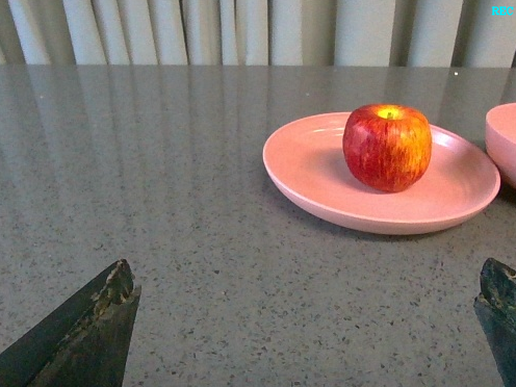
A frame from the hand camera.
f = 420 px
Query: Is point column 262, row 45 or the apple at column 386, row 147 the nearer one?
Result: apple at column 386, row 147
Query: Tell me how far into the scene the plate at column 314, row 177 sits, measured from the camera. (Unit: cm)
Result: 36.6
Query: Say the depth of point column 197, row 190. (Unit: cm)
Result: 35.8
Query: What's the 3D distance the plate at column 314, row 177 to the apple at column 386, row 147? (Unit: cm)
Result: 7.6
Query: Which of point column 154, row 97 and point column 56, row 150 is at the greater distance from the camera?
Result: point column 154, row 97
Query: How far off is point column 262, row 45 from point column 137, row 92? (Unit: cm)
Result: 23.5
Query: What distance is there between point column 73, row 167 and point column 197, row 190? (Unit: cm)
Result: 13.0
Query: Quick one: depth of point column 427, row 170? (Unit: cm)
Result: 37.0
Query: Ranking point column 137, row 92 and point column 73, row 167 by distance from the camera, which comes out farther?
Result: point column 137, row 92
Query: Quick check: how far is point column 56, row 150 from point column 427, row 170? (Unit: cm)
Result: 36.3
